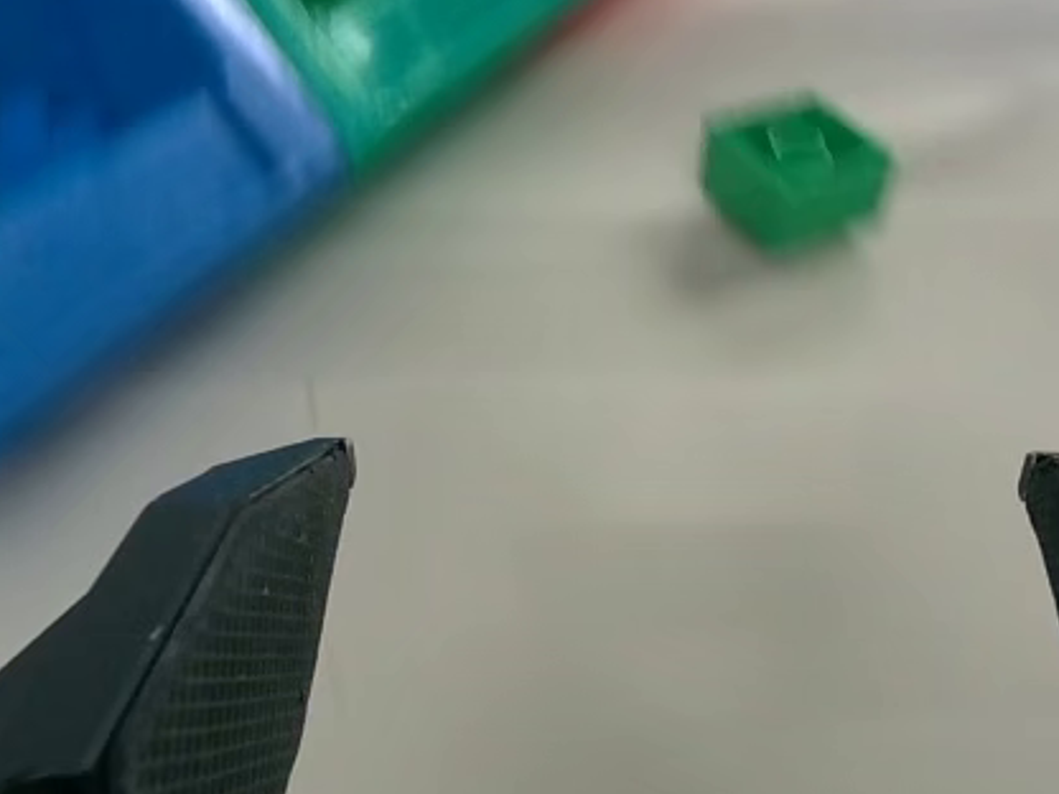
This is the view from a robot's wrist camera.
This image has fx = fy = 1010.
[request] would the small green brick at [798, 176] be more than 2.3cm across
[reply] Yes
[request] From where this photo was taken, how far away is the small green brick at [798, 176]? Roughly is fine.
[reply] Approximately 22cm
